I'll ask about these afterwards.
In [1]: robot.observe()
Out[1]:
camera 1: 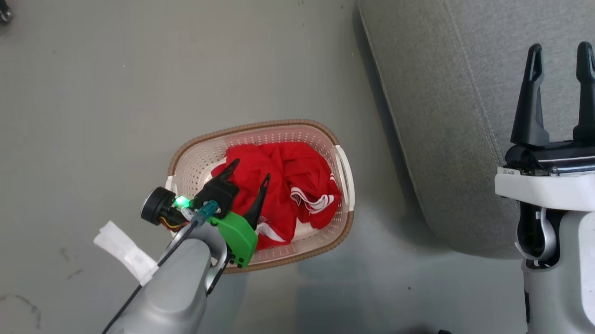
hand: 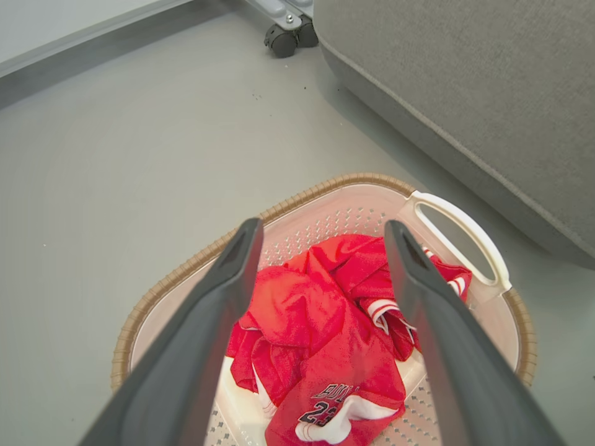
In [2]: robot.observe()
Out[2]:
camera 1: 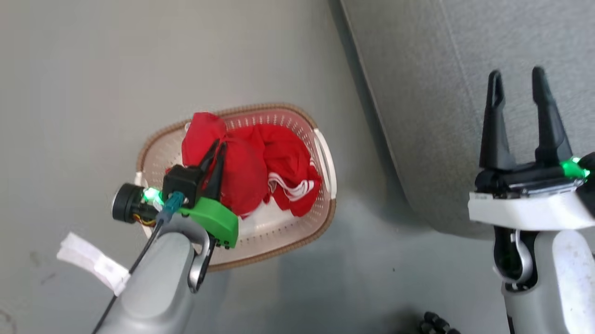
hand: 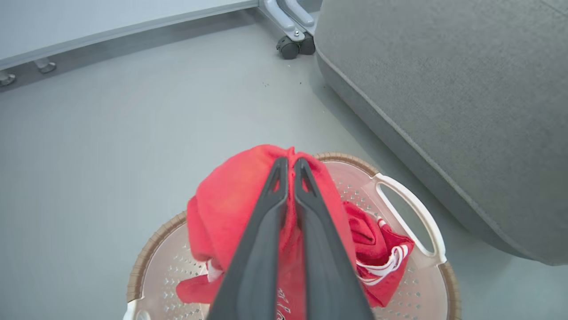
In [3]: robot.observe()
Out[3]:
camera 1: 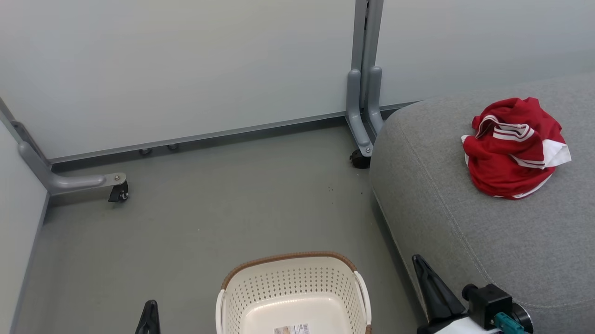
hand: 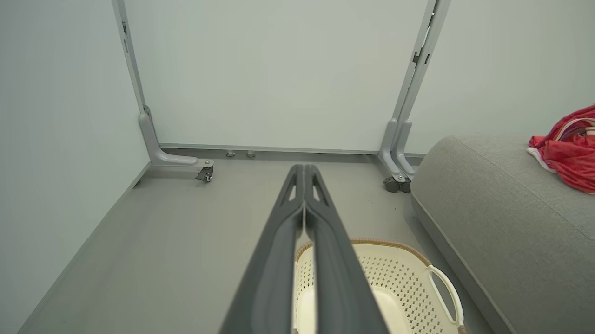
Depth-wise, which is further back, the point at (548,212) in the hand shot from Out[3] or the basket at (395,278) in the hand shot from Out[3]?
The basket at (395,278) in the hand shot from Out[3].
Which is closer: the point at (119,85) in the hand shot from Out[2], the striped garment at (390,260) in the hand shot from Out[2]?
The striped garment at (390,260) in the hand shot from Out[2].
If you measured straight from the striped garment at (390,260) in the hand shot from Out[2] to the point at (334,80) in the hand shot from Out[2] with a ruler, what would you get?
34.9 centimetres.
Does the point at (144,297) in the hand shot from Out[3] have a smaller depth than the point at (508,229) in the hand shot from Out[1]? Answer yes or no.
No.
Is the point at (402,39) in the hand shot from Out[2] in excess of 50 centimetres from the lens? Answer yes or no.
No.
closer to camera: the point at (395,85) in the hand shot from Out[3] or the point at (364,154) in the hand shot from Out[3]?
The point at (395,85) in the hand shot from Out[3].
